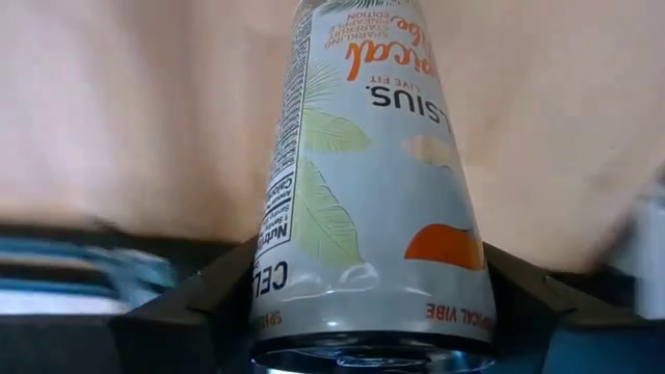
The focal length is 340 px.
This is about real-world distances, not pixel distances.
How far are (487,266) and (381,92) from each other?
1.94 inches

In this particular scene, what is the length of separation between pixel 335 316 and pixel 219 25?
0.193m

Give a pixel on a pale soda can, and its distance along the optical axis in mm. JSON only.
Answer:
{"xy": [364, 187], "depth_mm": 72}

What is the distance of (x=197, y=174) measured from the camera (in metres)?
0.259

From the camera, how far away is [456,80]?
0.216m

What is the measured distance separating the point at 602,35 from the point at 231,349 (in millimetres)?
256

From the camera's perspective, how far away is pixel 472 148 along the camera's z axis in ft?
0.805

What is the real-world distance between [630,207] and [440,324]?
1.031 feet

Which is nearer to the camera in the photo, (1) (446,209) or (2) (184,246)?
(1) (446,209)

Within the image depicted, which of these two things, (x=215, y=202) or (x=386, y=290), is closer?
(x=386, y=290)

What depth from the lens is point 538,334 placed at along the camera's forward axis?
6.4cm

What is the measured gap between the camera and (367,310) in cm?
6.1

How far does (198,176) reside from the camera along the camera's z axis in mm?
261

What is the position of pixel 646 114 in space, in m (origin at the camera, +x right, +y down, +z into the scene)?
(0.215, -0.052, 0.229)

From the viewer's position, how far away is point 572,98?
22.2cm

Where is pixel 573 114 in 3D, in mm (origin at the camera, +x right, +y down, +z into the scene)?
(164, -52, 229)

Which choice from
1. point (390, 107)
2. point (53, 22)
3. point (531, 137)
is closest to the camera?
point (390, 107)

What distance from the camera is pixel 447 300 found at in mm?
63
